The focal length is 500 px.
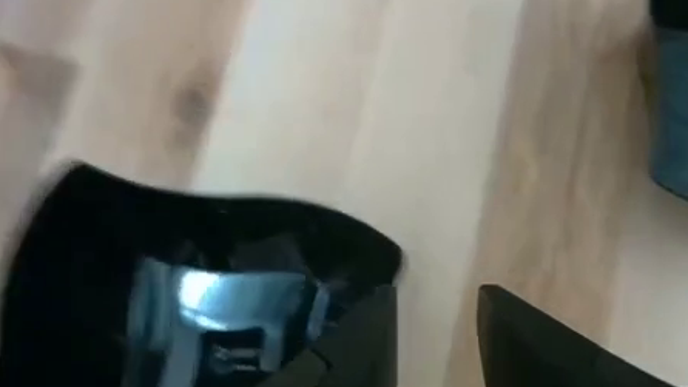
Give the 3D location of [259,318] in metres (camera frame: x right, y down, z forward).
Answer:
(-0.023, 0.035, 0.140)

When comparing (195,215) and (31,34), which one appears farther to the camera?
(31,34)

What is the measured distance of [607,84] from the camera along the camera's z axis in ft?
0.53

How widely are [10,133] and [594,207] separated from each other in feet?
0.60

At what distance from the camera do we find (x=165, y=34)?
16.7 centimetres

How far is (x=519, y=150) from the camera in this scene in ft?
0.52

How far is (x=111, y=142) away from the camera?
16.0 cm

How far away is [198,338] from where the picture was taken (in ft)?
0.46

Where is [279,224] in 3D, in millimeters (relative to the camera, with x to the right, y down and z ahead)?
(-18, 9, 147)

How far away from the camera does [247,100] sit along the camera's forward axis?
16.2cm

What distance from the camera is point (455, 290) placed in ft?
0.49

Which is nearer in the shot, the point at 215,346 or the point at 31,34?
the point at 215,346

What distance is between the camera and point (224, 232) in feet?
0.48

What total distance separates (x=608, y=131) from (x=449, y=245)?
0.07m

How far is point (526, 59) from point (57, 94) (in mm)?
149

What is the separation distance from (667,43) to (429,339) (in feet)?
0.37

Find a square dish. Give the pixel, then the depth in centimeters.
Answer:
(193, 304), 14.2 centimeters
